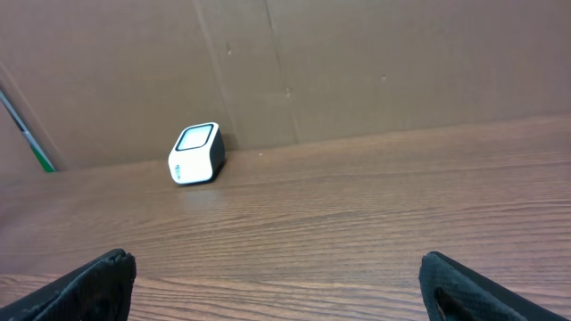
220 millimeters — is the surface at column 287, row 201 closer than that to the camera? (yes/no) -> No
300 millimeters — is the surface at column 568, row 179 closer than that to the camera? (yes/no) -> No
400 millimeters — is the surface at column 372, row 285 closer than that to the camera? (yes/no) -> Yes
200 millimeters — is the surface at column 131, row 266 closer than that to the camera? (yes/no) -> Yes
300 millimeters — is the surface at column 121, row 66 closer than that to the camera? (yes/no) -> No
